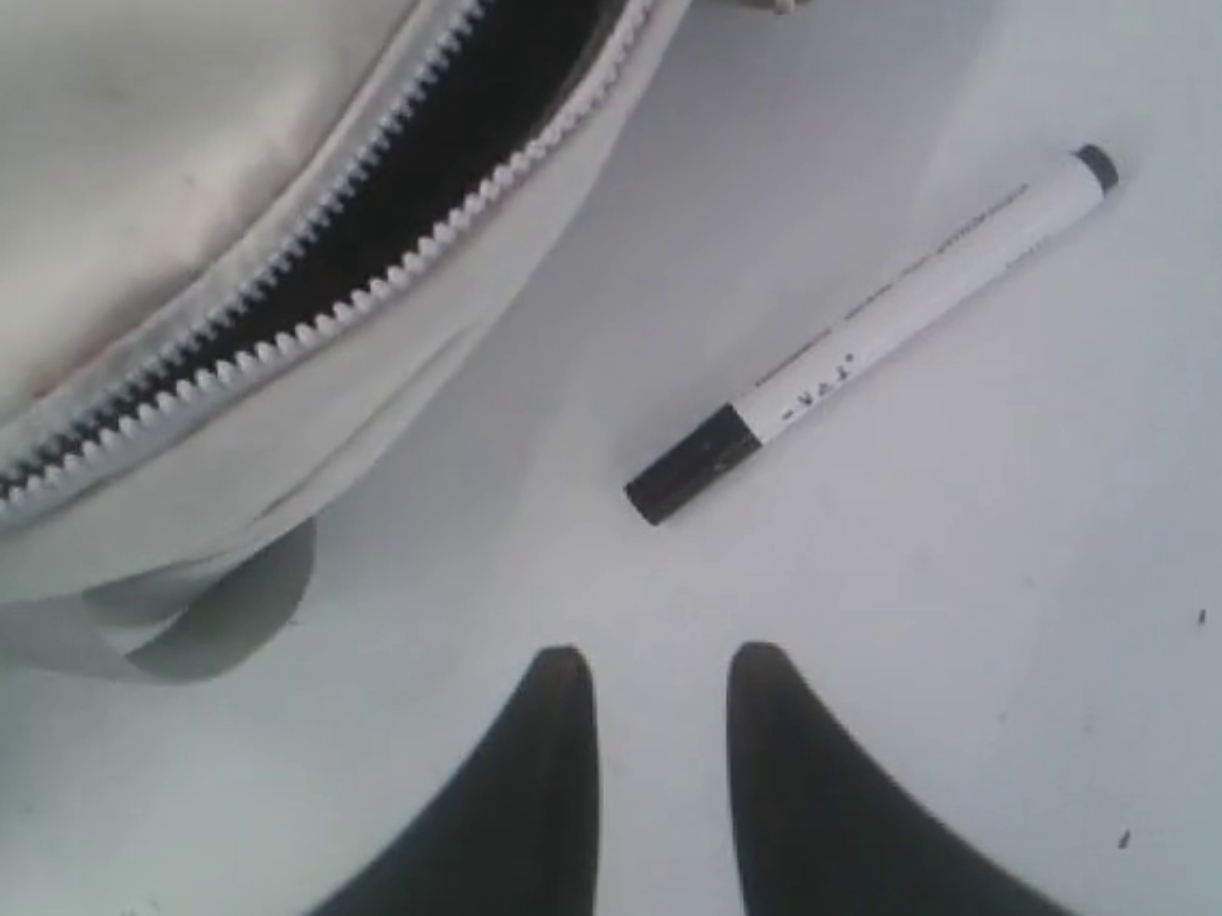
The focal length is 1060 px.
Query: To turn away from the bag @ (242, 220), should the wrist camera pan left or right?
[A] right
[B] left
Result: A
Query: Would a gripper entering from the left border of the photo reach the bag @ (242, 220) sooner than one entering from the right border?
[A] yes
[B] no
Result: A
